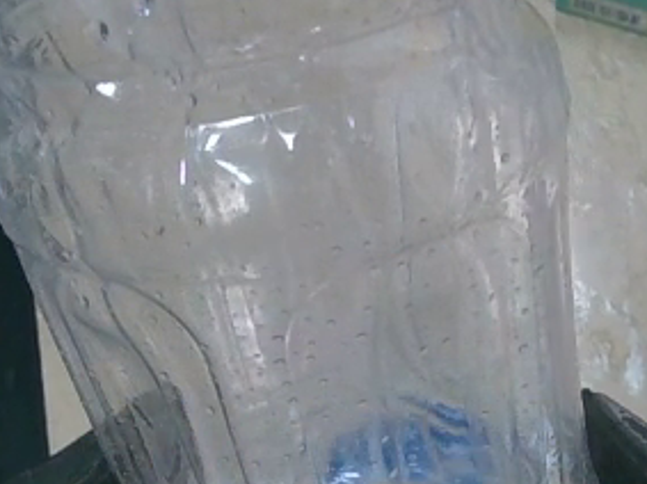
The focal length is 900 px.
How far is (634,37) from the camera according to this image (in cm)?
49.2

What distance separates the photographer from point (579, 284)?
457 millimetres

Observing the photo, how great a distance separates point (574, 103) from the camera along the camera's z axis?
0.488 metres

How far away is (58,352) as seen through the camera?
0.509m

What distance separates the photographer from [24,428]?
0.499 metres
